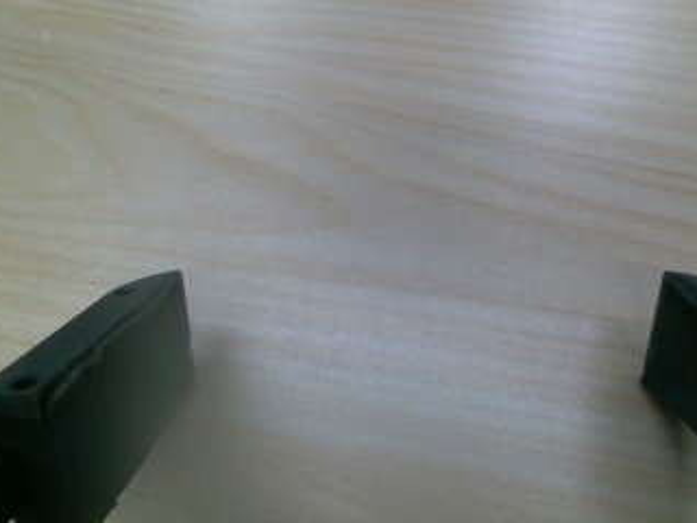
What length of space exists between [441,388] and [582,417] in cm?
2.9

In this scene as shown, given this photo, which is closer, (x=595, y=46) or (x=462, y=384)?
(x=462, y=384)

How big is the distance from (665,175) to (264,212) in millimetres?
102

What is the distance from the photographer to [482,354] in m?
0.099

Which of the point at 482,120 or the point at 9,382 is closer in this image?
the point at 9,382

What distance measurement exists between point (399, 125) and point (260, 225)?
4.6 cm

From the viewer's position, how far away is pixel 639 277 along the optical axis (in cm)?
10.4

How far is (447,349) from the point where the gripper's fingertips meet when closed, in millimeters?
18

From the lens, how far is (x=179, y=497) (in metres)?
0.090

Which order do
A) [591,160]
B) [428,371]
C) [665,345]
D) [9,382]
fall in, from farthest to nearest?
[591,160] > [428,371] > [665,345] > [9,382]

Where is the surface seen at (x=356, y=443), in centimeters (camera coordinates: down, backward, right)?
(3.5, -9.2, 0.2)

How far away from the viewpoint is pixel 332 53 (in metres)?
0.140

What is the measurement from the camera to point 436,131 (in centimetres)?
12.6

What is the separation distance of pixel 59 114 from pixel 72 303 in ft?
0.194

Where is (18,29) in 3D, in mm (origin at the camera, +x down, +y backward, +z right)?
(-71, -151, -101)

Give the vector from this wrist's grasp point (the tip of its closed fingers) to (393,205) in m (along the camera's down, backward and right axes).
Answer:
(-0.020, -0.004, -0.004)

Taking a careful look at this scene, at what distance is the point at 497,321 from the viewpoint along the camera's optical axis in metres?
0.102

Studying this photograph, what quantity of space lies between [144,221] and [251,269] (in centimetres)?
3.0

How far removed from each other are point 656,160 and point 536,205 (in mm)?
37

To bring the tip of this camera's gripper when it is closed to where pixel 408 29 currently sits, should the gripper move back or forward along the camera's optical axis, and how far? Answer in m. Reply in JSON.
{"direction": "forward", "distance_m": 0.032}

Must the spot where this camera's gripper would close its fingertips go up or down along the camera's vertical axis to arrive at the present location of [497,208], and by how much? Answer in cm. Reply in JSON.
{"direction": "up", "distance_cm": 2.0}

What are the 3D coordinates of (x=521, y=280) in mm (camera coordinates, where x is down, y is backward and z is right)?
(4, -106, 39)

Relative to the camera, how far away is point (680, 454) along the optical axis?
0.088m

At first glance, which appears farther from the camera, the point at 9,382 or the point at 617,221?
the point at 617,221

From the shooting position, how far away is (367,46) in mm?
141

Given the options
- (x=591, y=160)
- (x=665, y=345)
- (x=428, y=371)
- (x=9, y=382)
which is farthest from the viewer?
(x=591, y=160)

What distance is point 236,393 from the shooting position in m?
0.098
